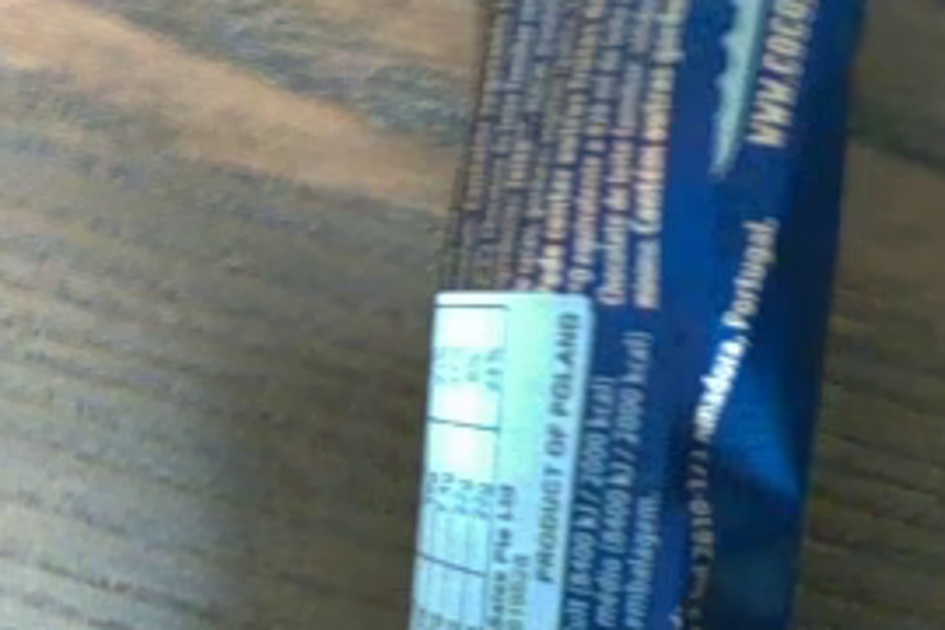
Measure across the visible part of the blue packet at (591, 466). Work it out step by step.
Physical size ≈ 2.5 cm
Opposite edges: (426, 451), (802, 486)
Apparent size = sqrt((802 - 426)^2 + (486 - 451)^2) = 378 px
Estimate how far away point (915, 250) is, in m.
0.095
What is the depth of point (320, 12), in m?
0.096
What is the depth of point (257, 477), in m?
0.100
